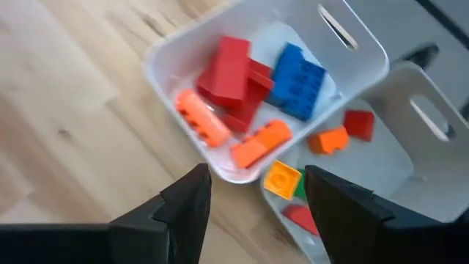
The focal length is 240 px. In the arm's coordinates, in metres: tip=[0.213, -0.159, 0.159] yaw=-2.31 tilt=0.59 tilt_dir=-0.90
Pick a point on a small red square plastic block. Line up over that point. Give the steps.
Small red square plastic block: pixel (359, 123)
Going straight down, the gripper lands at: (239, 179)
Offset right in the picture ~ 0.152 m
Offset up in the picture ~ 0.069 m
Picture right, in the arm's axes = (cos(yaw), sin(yaw)) = (cos(-2.31), sin(-2.31)) = (-0.674, -0.739)
Picture up, in the arm's axes = (-sin(yaw), cos(yaw)) = (0.739, -0.674)
Move = offset right * picture right + offset up * picture up = 0.152 * (-0.674, -0.739) + 0.069 * (0.739, -0.674) = (-0.051, -0.159) m
Target = tip + move = (0.213, -0.159) + (-0.051, -0.159) = (0.162, -0.318) m
Distance to move = sqrt((-0.051)**2 + (-0.159)**2) = 0.167 m
Lined up to begin with (within 0.02 m)? 0.167 >= 0.02, so no
